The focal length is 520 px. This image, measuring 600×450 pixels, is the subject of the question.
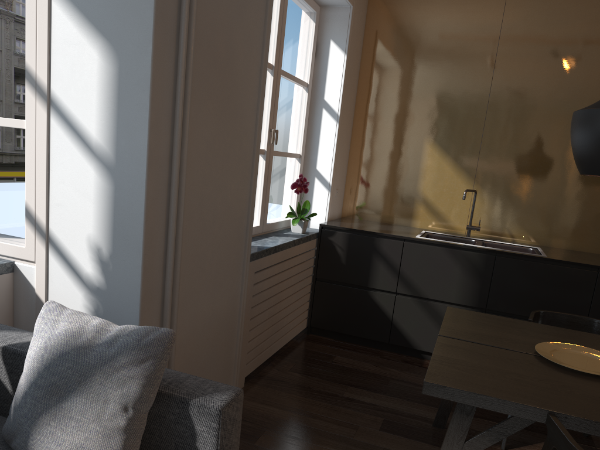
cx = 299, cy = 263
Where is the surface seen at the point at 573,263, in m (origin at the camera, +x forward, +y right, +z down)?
(3.38, 1.79, 0.00)

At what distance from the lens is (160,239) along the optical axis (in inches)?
79.7

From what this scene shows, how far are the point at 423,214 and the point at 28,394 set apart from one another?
3.49 m

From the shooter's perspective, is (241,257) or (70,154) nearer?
(70,154)

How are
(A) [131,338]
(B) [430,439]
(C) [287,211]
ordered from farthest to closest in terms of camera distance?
(C) [287,211] → (B) [430,439] → (A) [131,338]

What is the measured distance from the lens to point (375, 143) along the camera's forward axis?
4385 millimetres

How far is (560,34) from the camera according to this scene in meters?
3.81

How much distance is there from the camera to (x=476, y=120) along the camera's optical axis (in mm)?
4097

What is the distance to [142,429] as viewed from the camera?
4.71 feet

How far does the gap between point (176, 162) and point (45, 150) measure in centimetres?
51

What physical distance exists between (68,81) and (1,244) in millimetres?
745

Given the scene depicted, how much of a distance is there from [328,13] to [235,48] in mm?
1885

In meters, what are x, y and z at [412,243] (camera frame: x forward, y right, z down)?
(3.71, 0.80, -0.15)

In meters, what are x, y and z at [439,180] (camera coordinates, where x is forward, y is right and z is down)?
(4.26, 1.15, -0.69)

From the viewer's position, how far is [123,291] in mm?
1990

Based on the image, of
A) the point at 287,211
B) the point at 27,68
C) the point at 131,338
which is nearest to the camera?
the point at 131,338

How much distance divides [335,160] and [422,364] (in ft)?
5.54

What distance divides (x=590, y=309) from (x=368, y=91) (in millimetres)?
2387

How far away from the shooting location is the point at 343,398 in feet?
10.0

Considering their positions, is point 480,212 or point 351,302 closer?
point 351,302

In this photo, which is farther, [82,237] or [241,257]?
[241,257]

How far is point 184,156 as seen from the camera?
2025 millimetres

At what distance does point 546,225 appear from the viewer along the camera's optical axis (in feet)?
13.2
